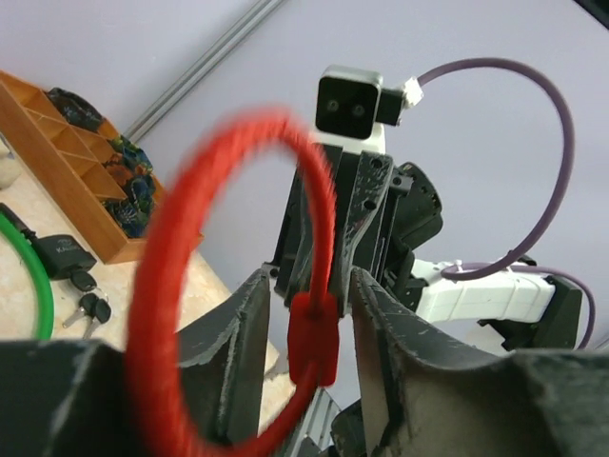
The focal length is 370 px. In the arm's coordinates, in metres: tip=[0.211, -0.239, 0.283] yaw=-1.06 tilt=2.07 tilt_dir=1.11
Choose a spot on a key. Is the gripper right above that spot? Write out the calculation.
Key: at (88, 300)
Spot straight below the gripper: below the picture
Gap right in the picture ≈ -0.116 m
Gap up in the picture ≈ 0.264 m
Picture right, in the arm's axes = (cos(yaw), sin(yaw)) = (cos(-1.06), sin(-1.06)) = (0.489, -0.872)
Picture up, in the arm's axes = (-sin(yaw), cos(yaw)) = (0.872, 0.489)
Move = gap right × picture right + gap up × picture up = -0.116 × (0.489, -0.872) + 0.264 × (0.872, 0.489) = (0.173, 0.230) m
Target = tip + move = (0.211, -0.239) + (0.173, 0.230) = (0.384, -0.009) m
Length of the move = √(0.173² + 0.230²) = 0.288 m
Lined up (within 0.02 m)? 0.288 ≥ 0.02, so no
